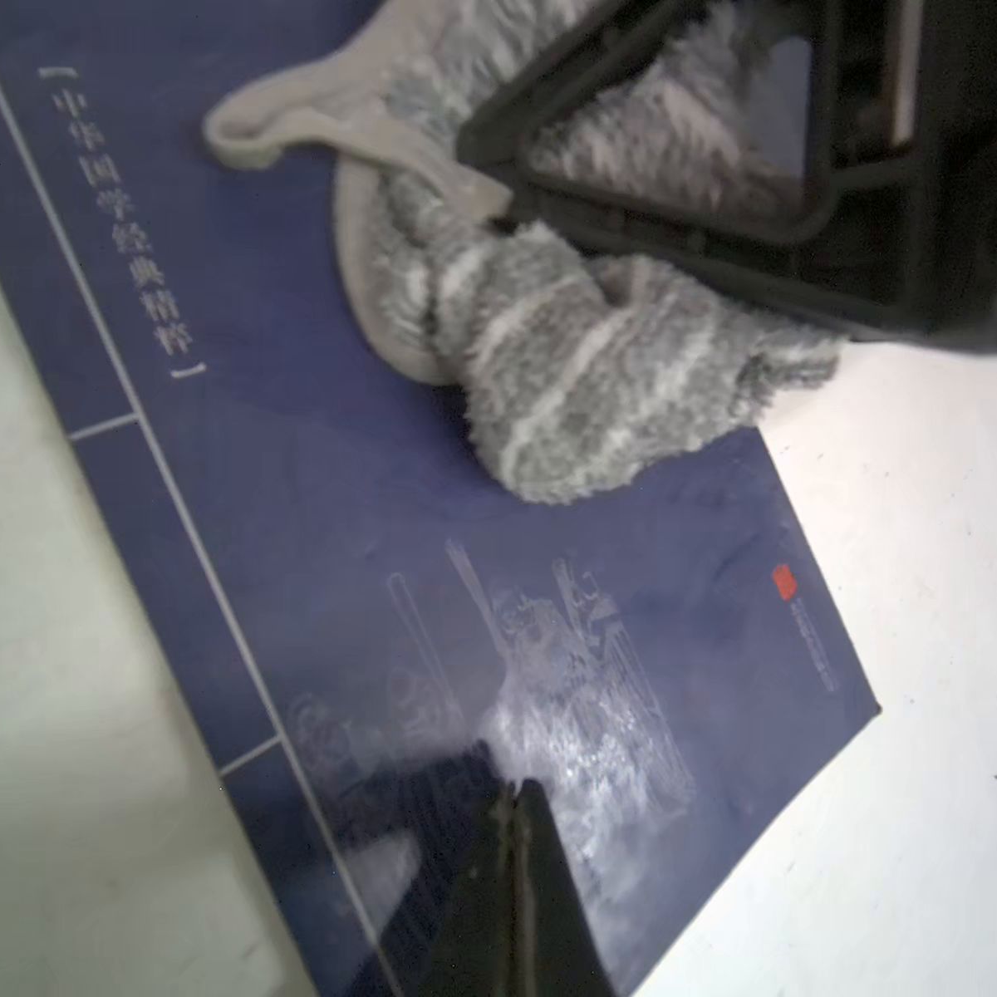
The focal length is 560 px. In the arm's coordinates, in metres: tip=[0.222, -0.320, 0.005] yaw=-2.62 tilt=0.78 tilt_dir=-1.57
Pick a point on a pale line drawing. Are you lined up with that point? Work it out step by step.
Pale line drawing: at (545, 679)
Going straight down, the gripper lands at: (492, 789)
Gap right in the picture: about 0.010 m
Gap up in the picture: about 0.018 m
Picture right, in the arm's axes = (cos(yaw), sin(yaw)) = (cos(-2.62), sin(-2.62)) = (-0.867, -0.498)
Picture up, in the arm's axes = (-sin(yaw), cos(yaw)) = (0.498, -0.867)
Move = gap right * picture right + gap up * picture up = 0.010 * (-0.867, -0.498) + 0.018 * (0.498, -0.867) = (0.000, -0.021) m
Goal = tip + move = (0.222, -0.320) + (0.000, -0.021) = (0.222, -0.341) m
Distance to move = sqrt(0.000^2 + (-0.021)^2) = 0.021 m
Lined up (within 0.02 m)? 0.021 >= 0.02, so no
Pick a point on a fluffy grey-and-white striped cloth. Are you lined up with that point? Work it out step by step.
Fluffy grey-and-white striped cloth: at (572, 371)
Going straight down, the gripper lands at: (492, 789)
Gap right in the picture: about 0.001 m
Gap up in the picture: about 0.068 m
Picture right, in the arm's axes = (cos(yaw), sin(yaw)) = (cos(-2.62), sin(-2.62)) = (-0.867, -0.498)
Picture up, in the arm's axes = (-sin(yaw), cos(yaw)) = (0.498, -0.867)
Move = gap right * picture right + gap up * picture up = 0.001 * (-0.867, -0.498) + 0.068 * (0.498, -0.867) = (0.033, -0.059) m
Goal = tip + move = (0.222, -0.320) + (0.033, -0.059) = (0.255, -0.379) m
Distance to move = sqrt(0.033^2 + (-0.059)^2) = 0.068 m
Lined up (within 0.02 m)? 0.068 >= 0.02, so no
